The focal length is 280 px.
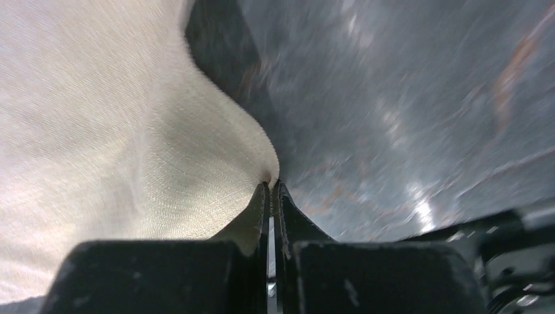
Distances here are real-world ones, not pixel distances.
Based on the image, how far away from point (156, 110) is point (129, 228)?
0.287 ft

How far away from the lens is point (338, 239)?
0.170 m

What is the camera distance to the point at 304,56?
0.124m

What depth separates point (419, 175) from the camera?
14.6 cm

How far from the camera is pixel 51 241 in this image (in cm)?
19.2

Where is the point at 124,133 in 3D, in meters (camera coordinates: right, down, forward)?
(-0.080, -0.013, 0.148)

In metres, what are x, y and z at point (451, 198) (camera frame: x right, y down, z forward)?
(0.094, 0.022, 0.150)

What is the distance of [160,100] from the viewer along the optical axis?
0.448 feet

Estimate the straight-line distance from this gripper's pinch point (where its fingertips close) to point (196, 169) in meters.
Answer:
0.044

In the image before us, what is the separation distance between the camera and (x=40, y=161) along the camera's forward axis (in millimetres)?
162

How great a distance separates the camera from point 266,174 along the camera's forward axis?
0.152m

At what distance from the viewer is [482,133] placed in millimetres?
133

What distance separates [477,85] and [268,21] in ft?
0.312

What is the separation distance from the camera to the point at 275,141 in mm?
144

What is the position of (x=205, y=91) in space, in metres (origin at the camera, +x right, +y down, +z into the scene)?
(-0.033, -0.031, 0.133)

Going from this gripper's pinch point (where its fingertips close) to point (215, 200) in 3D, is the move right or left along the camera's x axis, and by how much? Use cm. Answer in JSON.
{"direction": "left", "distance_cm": 3.4}

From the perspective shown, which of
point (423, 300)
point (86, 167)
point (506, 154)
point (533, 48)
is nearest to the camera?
point (423, 300)

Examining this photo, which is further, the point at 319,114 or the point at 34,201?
the point at 34,201

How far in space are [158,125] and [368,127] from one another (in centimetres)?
10.4

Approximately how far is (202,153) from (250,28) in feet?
0.218

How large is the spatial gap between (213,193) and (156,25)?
8.9cm

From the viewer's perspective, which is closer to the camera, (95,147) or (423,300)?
(423,300)

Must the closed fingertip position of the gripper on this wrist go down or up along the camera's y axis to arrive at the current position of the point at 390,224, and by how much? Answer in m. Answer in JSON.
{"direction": "down", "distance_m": 0.021}

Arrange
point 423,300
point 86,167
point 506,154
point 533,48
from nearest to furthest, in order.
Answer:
point 423,300 < point 533,48 < point 506,154 < point 86,167

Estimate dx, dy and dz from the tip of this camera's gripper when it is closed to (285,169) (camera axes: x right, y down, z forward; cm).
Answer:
(0.6, -1.0, 0.1)

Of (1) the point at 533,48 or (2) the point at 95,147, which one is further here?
(2) the point at 95,147
